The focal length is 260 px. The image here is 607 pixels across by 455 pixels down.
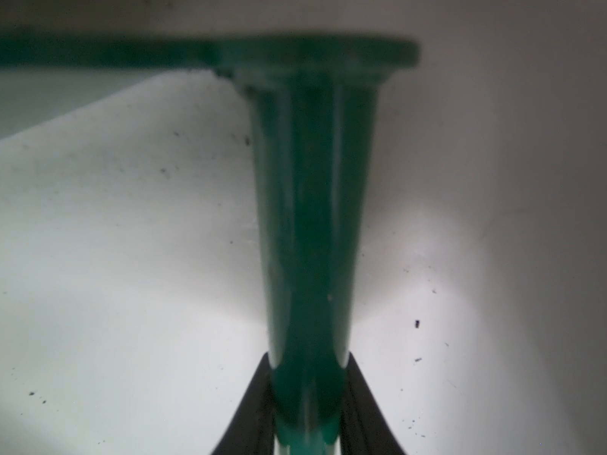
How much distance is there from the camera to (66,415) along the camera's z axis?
136mm

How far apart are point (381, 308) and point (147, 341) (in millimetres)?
97

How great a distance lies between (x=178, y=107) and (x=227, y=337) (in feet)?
0.27

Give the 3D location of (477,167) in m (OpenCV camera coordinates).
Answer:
(0.047, -0.015, 0.069)

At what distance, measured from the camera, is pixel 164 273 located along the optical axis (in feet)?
0.29

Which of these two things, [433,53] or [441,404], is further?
[441,404]

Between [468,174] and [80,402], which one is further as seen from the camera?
[80,402]

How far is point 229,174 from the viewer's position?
0.07m

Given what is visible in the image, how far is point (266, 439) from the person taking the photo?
2.67 inches

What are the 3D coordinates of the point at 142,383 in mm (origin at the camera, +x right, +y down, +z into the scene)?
(-76, 69, 120)

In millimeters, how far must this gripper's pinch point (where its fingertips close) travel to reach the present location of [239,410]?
33

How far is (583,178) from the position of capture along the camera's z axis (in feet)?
0.23

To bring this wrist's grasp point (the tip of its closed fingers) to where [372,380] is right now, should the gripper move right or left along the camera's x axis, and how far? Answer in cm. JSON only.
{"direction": "right", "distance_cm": 3.1}

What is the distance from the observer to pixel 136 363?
0.372ft

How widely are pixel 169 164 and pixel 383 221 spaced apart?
0.06 meters

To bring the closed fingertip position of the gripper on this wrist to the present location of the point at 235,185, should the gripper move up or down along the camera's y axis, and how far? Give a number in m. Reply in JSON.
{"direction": "up", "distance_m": 0.061}

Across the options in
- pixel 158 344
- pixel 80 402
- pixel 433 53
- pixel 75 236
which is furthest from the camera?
pixel 80 402

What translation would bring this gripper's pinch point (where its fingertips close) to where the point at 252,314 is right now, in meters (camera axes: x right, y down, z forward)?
(-0.019, -0.018, 0.003)

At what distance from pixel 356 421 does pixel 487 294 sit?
6.2 cm

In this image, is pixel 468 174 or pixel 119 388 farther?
pixel 119 388

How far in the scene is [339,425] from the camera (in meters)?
0.08

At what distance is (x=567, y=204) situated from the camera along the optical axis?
76 millimetres

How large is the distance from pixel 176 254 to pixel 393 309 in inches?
3.15

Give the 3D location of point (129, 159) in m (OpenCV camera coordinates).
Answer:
(-0.049, -0.018, 0.071)

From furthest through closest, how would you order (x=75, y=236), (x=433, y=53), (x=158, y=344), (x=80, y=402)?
(x=80, y=402)
(x=158, y=344)
(x=75, y=236)
(x=433, y=53)

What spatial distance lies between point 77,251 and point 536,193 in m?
0.14

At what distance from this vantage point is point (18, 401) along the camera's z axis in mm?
131
